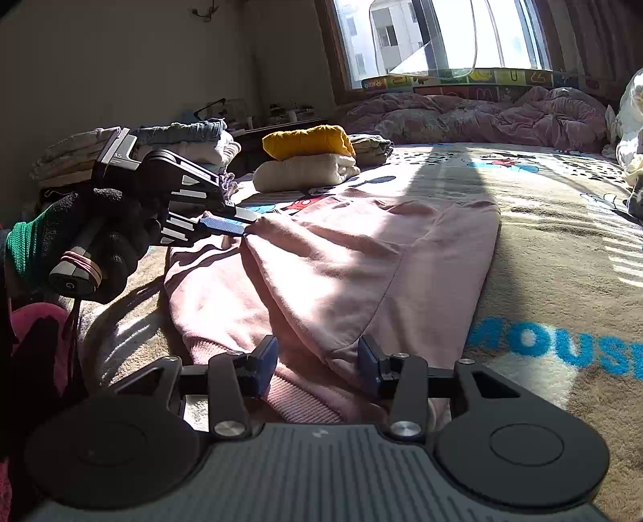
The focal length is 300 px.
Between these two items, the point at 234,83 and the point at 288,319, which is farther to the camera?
the point at 234,83

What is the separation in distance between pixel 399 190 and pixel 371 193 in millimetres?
49

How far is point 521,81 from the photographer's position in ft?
3.587

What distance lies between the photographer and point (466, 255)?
0.223m

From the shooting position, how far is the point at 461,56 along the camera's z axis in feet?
4.053

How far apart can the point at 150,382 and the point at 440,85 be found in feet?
6.173

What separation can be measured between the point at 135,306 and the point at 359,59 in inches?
81.11

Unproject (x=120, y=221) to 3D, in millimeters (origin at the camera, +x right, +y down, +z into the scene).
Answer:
(-168, -43, 213)

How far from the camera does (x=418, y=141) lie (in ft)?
4.244

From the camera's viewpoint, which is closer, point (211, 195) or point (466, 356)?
point (466, 356)

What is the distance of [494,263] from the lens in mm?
219

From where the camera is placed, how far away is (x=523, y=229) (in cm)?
26.6

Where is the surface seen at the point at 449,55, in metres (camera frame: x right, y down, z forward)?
(0.786, -1.291, 1.309)

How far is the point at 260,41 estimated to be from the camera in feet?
6.128

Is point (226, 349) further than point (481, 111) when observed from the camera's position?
No

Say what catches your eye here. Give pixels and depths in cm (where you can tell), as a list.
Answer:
- sunlit Mickey blanket (563, 240): 22.6 cm
- window (442, 36)

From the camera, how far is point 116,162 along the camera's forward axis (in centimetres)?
22.1

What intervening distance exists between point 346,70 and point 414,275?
2.038m
